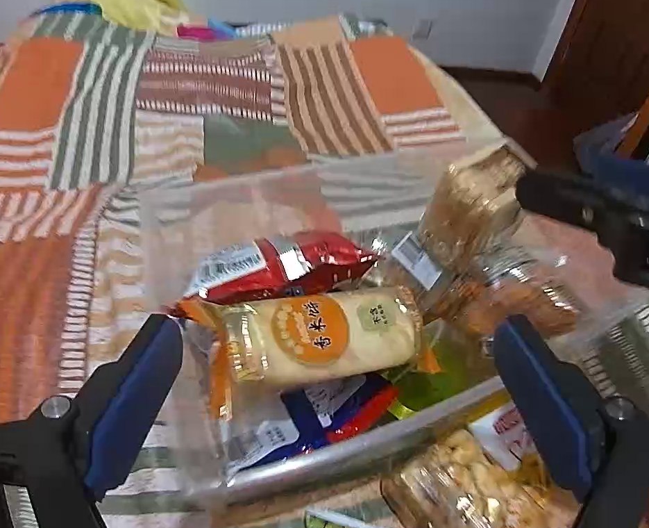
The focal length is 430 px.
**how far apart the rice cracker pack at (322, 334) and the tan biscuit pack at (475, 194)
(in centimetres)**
They're about 11.2 cm apart.

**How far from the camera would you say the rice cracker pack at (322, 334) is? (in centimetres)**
16.3 cm or so.

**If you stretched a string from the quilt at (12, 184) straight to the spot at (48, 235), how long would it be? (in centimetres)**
Roughly 14.9 cm in a straight line.

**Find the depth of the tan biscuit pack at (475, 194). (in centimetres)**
Around 21.2 cm.

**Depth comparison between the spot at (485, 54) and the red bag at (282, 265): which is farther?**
It would be the spot at (485, 54).

